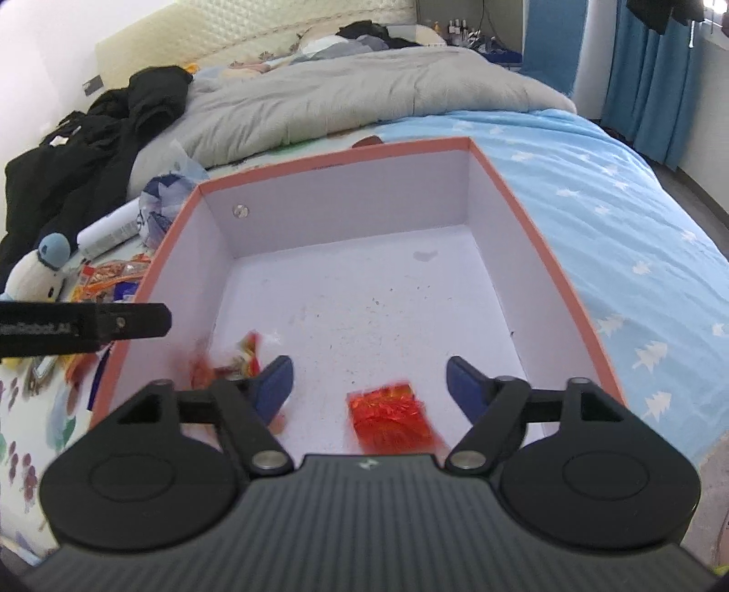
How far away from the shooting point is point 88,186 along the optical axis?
508 millimetres

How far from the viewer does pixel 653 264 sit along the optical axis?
1.016ft

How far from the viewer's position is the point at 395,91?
592mm

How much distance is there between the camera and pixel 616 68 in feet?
4.265

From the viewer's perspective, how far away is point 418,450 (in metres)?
0.208

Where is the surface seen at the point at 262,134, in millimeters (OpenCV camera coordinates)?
(-208, -288, 585)

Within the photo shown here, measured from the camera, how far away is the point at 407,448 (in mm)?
209

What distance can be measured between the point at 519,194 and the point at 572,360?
1.047 ft

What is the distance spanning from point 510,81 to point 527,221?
593 millimetres

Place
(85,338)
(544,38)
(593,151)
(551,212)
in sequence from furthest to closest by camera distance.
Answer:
1. (544,38)
2. (593,151)
3. (551,212)
4. (85,338)

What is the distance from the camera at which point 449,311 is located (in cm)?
31.3

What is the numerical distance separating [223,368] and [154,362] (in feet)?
0.253

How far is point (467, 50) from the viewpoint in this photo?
2.775 ft

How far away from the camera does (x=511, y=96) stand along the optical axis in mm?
578

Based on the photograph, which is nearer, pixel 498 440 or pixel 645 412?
pixel 498 440

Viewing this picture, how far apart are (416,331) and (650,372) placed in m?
0.234

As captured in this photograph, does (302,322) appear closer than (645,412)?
No

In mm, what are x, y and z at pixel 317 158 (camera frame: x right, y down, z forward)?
(-53, -127, 325)

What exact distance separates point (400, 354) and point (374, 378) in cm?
3.2

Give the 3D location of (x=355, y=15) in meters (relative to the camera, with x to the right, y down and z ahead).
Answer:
(-0.076, -1.385, 1.347)

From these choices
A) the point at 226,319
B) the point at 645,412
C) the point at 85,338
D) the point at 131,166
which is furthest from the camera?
the point at 131,166

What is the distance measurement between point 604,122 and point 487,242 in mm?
2137
